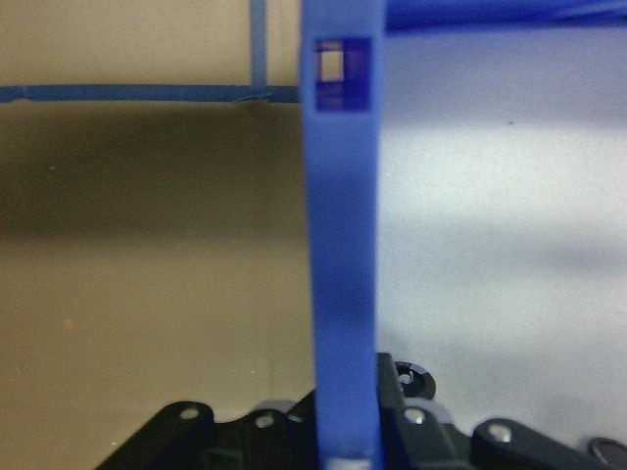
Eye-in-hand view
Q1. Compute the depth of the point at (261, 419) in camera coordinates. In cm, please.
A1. 11.0 centimeters

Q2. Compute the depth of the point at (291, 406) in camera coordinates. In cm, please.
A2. 12.2 centimeters

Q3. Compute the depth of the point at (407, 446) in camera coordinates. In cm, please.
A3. 9.7 centimeters

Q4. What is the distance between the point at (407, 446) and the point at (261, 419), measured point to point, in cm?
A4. 3.5 centimeters

